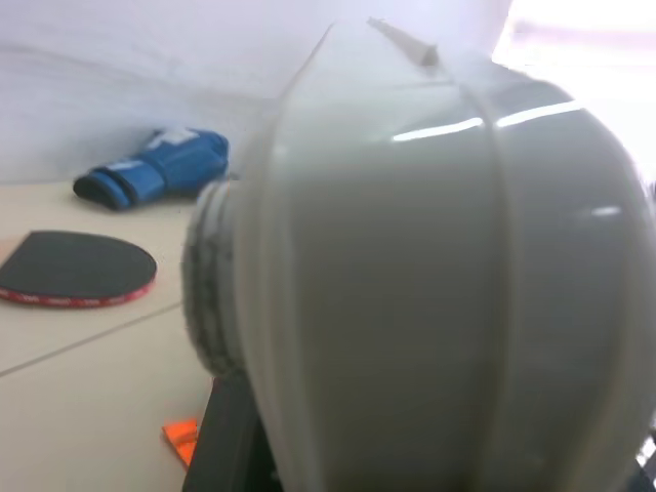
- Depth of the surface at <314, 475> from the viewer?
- Roughly 8.1 centimetres.
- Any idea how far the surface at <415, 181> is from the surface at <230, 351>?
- Roughly 5.3 centimetres.
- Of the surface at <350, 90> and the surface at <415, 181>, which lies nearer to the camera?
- The surface at <415, 181>.
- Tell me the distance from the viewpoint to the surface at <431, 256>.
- Roughly 7.5 centimetres.
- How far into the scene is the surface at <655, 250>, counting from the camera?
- Roughly 10.3 centimetres.
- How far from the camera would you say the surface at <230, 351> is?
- Roughly 8.8 centimetres.
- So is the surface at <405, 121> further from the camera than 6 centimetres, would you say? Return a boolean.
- True
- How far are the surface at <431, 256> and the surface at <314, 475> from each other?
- Roughly 5.0 centimetres.
